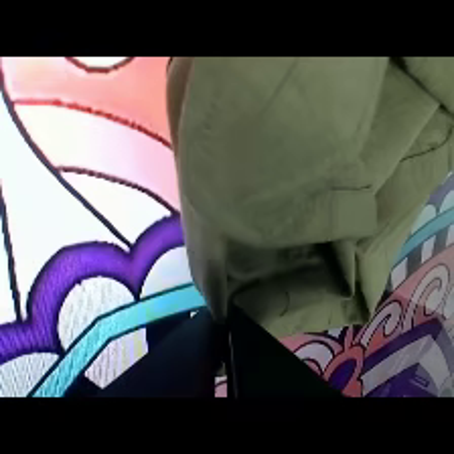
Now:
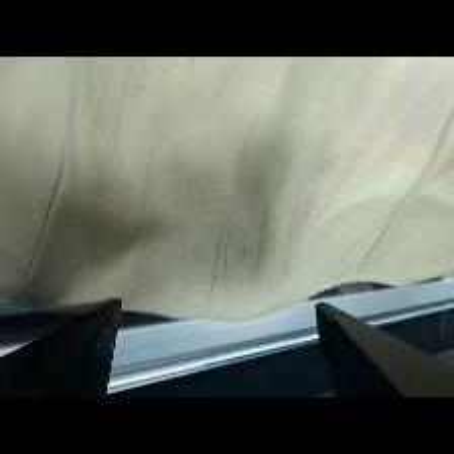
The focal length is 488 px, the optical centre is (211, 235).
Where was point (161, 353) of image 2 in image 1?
out of view
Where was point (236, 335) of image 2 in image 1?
out of view
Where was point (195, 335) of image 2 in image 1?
out of view
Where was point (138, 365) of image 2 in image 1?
out of view
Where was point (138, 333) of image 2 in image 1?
out of view
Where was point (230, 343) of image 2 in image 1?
out of view
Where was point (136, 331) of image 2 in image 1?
out of view
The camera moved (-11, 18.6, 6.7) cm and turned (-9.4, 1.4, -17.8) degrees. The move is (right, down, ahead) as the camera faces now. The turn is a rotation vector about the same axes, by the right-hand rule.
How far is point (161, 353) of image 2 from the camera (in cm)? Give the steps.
Match in image 1: out of view, so can't triangulate
Depth ~ 23.8 cm
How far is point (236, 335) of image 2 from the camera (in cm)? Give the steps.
Match in image 1: out of view, so can't triangulate
Depth ~ 26.4 cm
